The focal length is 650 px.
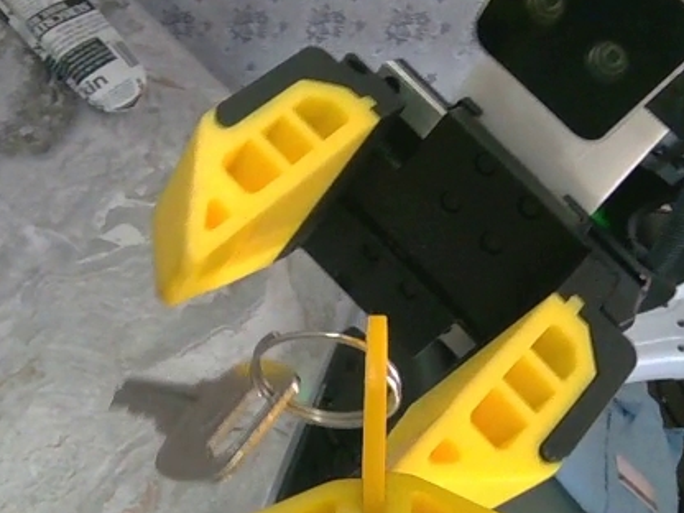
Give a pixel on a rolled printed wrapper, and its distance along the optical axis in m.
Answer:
[55,17], 0.519 m

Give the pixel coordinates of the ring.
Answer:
(319, 374)

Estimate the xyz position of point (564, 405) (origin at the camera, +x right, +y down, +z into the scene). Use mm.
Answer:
(48, 32, 137)

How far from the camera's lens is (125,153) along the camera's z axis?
1.803 ft

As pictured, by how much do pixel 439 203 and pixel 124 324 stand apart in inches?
13.95

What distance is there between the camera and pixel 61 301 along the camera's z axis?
17.69 inches

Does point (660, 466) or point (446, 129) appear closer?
point (446, 129)

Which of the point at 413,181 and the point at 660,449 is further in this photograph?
the point at 660,449

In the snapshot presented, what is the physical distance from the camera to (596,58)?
142 millimetres

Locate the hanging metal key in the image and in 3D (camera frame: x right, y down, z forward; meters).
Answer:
(216, 428), at (-0.094, 0.129, 0.485)

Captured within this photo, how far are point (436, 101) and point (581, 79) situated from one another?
44mm

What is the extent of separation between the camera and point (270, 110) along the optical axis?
0.477 ft

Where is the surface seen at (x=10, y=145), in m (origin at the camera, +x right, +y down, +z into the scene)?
(-0.243, -0.081, 0.480)

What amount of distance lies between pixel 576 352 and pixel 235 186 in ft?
0.275

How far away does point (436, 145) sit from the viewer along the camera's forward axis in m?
0.174

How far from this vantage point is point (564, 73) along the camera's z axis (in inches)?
5.89

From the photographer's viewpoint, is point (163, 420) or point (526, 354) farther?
point (163, 420)

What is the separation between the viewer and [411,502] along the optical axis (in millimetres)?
80

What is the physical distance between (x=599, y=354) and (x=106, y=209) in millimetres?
442

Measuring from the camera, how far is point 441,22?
2.126 feet
